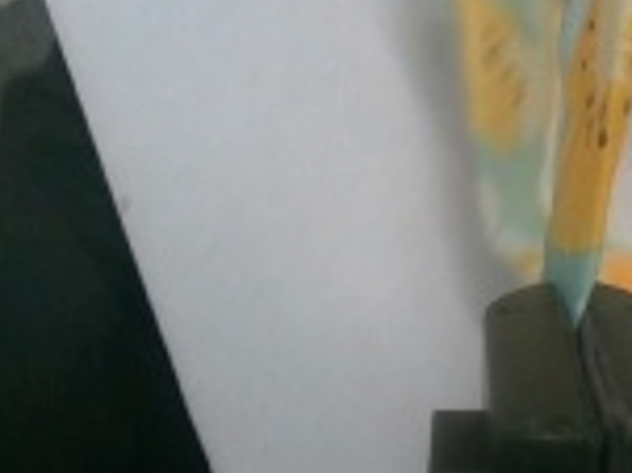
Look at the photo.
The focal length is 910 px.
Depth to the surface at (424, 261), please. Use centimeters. 17.5 cm
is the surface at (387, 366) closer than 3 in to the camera No
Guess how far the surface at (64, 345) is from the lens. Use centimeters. 19.8 cm
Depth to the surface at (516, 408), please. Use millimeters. 82 mm
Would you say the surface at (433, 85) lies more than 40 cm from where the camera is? No
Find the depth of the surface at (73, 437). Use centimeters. 18.5 cm
